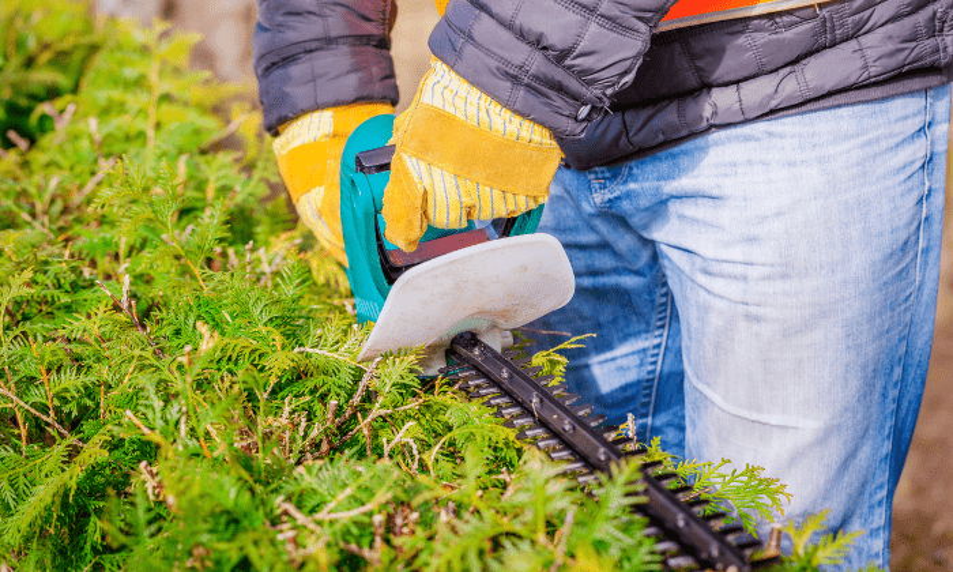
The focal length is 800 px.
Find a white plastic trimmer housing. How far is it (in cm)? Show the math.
Position in the image: (473, 297)
Endpoints: (361, 349), (568, 259)
Size in pixels = √((568 - 361)² + (349 - 259)²) = 226 px
True size ≈ 17.4 cm
Distance = focal length · true size / size in pixels = 800 · 17.4 / 226 = 61.6 cm
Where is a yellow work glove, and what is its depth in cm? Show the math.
Position in the image: (462, 160)
Endpoints: (384, 192), (545, 128)
Size in pixels = √((545 - 384)² + (192 - 128)²) = 173 px
True size ≈ 13.8 cm
Distance = focal length · true size / size in pixels = 800 · 13.8 / 173 = 63.8 cm
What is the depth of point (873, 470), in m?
0.772
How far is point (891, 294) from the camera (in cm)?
71.6
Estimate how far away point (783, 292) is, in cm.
70.4
